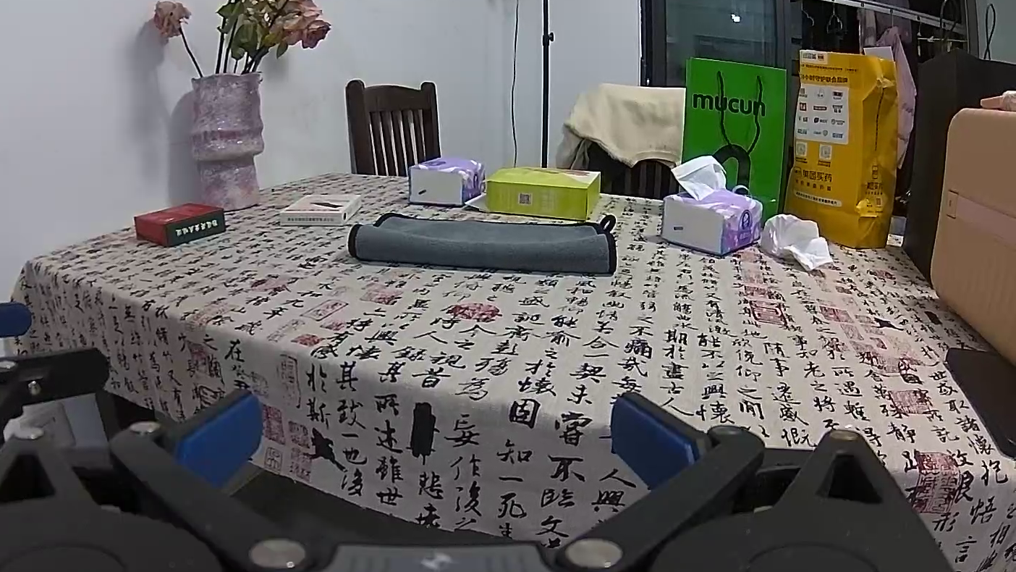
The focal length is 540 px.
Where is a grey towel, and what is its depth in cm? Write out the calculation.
Pixel: (467, 245)
Edges: (349, 243), (615, 244)
Size in the image = sqrt((615 - 349)^2 + (244 - 243)^2) = 266 px
Real size: about 29.2 cm
Depth = focal length * real size / size in the image = 540 * 29.2 / 266 = 59.3 cm
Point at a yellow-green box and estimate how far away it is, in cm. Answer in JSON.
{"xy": [531, 192], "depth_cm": 82.1}
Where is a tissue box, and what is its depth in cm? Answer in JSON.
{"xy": [724, 221], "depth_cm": 60.8}
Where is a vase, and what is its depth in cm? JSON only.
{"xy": [226, 101], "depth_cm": 83.2}
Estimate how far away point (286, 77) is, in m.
1.124
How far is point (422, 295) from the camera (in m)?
0.509
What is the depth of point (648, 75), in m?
2.128
